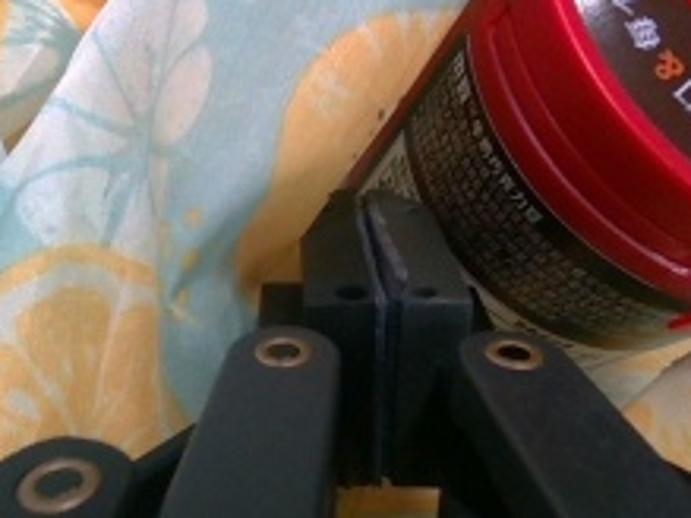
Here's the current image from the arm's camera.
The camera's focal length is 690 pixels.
Depth to the tub seen at (x=654, y=156), please. Use inches. Round it.
Answer: Somewhere near 3 inches.
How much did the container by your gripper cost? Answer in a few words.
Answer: Can't tell from the photo.
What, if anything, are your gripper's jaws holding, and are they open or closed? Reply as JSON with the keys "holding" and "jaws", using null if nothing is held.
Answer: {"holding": null, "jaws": "closed"}
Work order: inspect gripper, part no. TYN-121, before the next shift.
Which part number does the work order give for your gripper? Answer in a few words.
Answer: TYN-121
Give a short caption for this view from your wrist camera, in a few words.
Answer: Black gripper beside a red-lidded container
